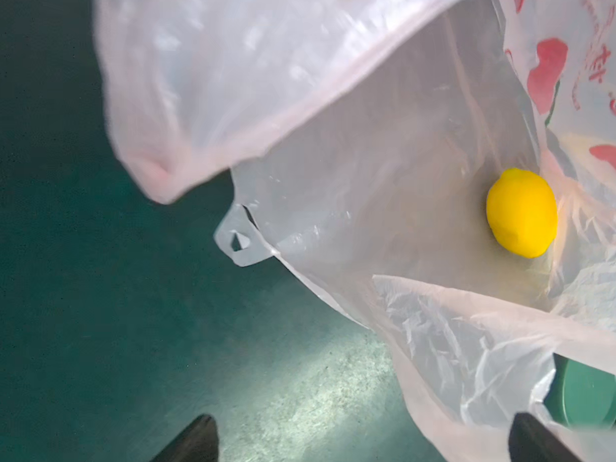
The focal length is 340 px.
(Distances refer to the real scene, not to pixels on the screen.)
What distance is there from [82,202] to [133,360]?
3.93 inches

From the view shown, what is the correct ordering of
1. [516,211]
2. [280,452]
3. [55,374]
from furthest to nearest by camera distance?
1. [516,211]
2. [280,452]
3. [55,374]

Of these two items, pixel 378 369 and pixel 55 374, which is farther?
pixel 378 369

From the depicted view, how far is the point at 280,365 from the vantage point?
26.7 centimetres

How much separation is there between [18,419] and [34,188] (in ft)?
0.42

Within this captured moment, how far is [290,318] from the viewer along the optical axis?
0.892 feet

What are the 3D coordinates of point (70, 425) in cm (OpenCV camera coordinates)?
(-14.3, 11.3, 23.2)

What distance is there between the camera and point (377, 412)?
0.29 meters

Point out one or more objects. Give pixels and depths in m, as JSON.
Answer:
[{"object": "yellow lemon", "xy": [521, 211], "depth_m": 0.298}]

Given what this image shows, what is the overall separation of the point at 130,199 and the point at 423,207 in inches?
9.20

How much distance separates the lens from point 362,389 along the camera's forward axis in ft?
0.94

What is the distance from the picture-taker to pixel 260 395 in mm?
262

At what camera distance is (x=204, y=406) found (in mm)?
252

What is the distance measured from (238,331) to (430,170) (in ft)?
0.71

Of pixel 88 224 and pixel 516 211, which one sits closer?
pixel 88 224

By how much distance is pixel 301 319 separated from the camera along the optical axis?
0.899 ft

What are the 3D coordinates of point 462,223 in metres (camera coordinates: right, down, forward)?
(0.158, -0.007, 0.322)

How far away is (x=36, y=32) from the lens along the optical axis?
9.48 inches
